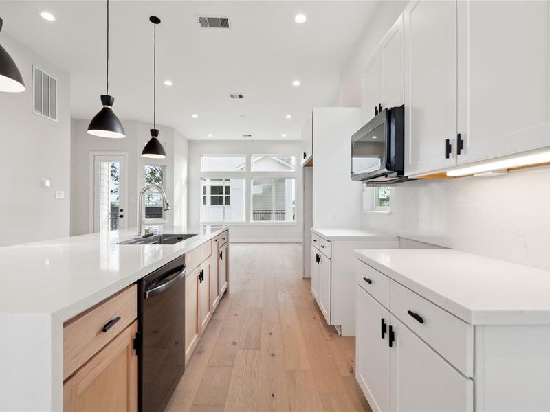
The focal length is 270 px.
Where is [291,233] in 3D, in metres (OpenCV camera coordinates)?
(0.50, 0.87, 8.49)

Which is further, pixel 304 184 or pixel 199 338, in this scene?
pixel 304 184

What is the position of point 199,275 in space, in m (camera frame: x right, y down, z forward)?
(-0.61, 0.56, 2.17)

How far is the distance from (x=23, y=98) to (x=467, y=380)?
4829 mm

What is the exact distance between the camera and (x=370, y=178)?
6.72 ft

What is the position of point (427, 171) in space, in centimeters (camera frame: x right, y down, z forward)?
(79, -18, 142)

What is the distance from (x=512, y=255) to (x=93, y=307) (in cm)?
168

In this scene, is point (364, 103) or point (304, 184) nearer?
point (364, 103)

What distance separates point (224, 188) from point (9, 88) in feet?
23.4

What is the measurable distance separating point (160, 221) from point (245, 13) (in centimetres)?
581

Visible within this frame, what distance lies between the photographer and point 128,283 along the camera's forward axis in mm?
1026

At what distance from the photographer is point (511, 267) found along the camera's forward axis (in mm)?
1166

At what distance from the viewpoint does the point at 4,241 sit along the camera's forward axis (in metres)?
3.12

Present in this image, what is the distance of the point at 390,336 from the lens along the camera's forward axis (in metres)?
1.22

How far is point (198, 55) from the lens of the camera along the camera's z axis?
3702mm

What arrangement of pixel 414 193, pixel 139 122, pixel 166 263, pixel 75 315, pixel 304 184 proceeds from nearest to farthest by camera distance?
pixel 75 315, pixel 166 263, pixel 414 193, pixel 304 184, pixel 139 122

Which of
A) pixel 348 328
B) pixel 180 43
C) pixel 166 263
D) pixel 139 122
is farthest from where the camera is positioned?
pixel 139 122

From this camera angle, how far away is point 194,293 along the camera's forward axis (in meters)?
2.04

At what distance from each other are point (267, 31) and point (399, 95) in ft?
7.10

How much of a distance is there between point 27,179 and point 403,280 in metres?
4.40

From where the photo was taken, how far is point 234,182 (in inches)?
338

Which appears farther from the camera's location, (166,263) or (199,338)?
(199,338)

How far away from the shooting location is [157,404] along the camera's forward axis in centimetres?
131
